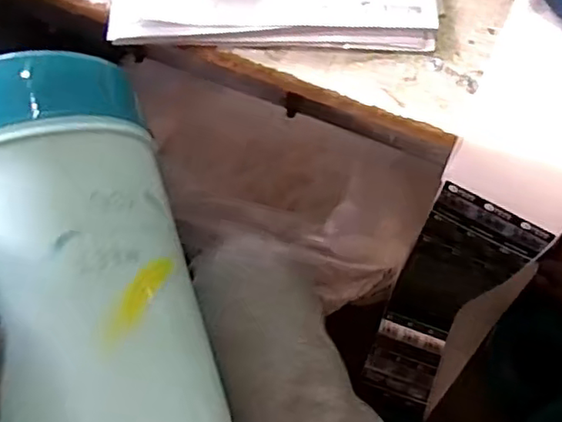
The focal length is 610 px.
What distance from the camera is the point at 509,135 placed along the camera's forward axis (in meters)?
0.46

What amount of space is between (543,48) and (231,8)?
259mm

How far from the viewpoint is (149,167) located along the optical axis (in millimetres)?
468

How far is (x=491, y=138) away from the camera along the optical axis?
1.501 ft

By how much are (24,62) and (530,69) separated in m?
0.39

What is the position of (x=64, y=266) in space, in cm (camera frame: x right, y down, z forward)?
(-13.2, 3.5, 39.7)

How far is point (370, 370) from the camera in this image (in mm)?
879

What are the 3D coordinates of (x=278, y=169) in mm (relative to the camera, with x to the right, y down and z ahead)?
(1, -51, 766)

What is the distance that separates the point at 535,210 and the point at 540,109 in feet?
0.26

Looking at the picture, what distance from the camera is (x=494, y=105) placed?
468 mm

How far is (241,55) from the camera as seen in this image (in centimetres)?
50.3

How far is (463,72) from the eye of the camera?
484mm

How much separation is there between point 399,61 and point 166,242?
23.4cm

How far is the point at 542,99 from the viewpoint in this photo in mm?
468

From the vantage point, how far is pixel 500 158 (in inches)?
17.98

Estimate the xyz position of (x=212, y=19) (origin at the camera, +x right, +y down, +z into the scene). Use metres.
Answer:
(-0.051, -0.150, 0.495)
